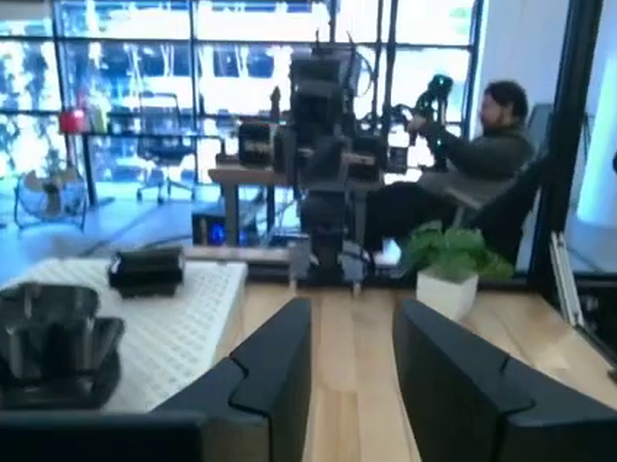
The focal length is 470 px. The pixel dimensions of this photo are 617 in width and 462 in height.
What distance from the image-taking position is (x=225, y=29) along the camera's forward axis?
4353 millimetres

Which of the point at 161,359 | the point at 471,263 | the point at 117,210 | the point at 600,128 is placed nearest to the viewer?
the point at 161,359

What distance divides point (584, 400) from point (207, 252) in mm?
939

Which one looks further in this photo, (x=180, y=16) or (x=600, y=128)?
(x=180, y=16)

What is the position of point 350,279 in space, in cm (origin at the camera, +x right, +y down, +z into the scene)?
(7.1, 8.1, 79.1)

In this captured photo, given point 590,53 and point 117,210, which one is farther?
point 117,210

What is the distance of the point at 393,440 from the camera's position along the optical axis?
0.440 meters

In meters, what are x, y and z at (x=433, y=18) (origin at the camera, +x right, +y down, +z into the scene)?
(1.103, -1.872, 4.159)

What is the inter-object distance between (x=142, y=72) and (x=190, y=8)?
73.6cm

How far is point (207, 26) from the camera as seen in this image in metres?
4.349

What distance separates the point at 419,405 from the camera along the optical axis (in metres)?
0.087

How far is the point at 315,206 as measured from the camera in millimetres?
748

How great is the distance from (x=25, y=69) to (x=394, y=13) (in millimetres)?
3428

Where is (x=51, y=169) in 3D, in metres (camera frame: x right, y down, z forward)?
(-2.461, -0.587, 4.533)

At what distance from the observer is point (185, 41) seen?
4.371 metres

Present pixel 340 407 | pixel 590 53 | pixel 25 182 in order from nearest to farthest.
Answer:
pixel 340 407 < pixel 590 53 < pixel 25 182

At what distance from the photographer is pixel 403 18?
4182 millimetres

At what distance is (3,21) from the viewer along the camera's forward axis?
4373 mm

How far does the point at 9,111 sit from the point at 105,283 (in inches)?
195.44

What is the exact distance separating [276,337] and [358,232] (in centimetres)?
71.6

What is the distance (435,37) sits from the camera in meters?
4.193

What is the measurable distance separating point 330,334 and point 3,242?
12.954 feet

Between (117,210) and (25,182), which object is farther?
(117,210)
